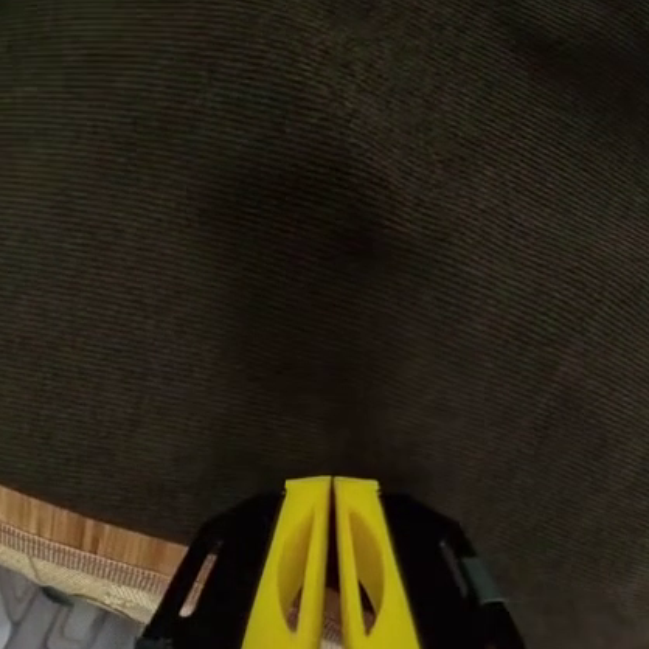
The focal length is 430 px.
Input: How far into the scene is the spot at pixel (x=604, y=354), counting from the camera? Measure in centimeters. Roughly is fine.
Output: 18
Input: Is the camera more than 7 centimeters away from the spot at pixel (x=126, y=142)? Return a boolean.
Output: True
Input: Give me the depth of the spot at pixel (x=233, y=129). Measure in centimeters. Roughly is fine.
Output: 17
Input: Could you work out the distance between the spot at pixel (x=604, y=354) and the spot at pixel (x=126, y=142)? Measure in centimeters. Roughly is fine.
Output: 22
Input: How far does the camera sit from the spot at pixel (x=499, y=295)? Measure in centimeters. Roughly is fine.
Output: 18
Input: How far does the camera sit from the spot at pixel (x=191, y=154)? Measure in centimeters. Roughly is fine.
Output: 17
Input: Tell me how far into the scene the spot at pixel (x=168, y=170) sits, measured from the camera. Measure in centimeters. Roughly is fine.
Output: 17
